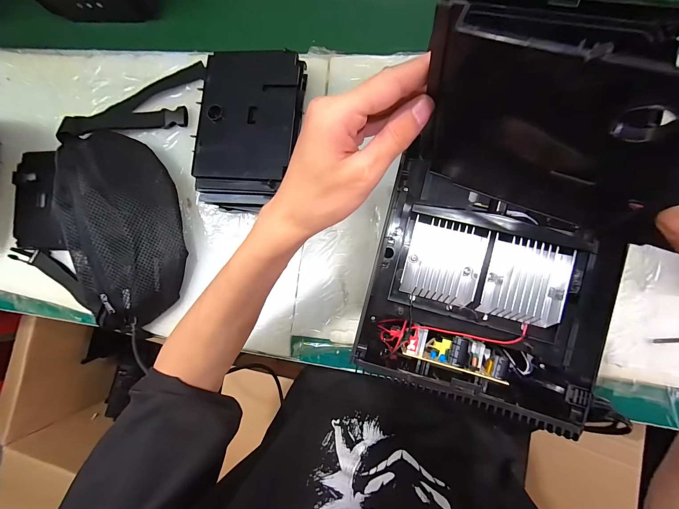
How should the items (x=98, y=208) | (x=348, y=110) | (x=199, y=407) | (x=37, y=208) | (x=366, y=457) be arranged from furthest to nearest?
(x=37, y=208)
(x=98, y=208)
(x=366, y=457)
(x=199, y=407)
(x=348, y=110)

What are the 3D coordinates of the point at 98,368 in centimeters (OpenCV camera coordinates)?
(-85.0, 40.0, 104.8)

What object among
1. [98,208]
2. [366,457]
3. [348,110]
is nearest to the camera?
[348,110]

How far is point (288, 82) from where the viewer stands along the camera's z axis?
0.37 m

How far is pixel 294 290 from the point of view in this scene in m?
0.41

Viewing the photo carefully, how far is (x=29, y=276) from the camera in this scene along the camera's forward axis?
46.6cm

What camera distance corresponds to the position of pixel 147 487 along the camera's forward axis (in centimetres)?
19.9

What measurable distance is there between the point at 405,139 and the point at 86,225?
41.1 centimetres

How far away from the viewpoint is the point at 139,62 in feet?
1.52

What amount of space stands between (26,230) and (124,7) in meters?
0.38

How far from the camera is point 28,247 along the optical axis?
1.505 ft

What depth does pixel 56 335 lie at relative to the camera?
0.91 meters

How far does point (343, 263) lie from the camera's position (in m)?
0.41

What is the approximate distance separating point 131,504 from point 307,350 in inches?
9.39

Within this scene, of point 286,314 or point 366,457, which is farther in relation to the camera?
point 286,314

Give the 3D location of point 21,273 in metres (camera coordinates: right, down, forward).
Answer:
(-0.502, 0.029, 0.469)

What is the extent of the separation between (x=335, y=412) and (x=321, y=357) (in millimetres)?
70

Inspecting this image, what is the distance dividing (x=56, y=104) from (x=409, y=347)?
0.68 metres

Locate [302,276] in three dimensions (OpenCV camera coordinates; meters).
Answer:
(-0.051, 0.030, 0.411)

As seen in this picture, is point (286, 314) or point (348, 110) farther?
point (286, 314)

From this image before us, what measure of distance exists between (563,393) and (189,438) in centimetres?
30.5

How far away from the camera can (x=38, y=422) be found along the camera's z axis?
920 mm
